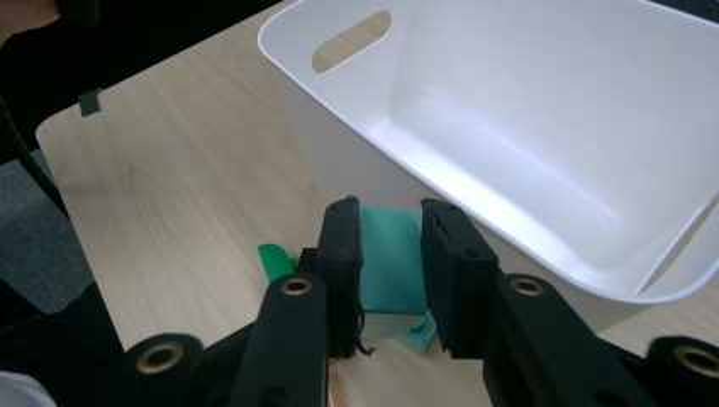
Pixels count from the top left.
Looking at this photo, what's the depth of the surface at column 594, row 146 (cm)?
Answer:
28 cm
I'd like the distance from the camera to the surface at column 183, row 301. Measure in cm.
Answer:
29 cm
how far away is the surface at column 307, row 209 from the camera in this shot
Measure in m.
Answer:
0.33 m
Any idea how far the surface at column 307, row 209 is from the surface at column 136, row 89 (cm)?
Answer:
30 cm
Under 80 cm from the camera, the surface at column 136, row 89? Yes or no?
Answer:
Yes
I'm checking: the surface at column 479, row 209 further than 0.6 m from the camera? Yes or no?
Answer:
No
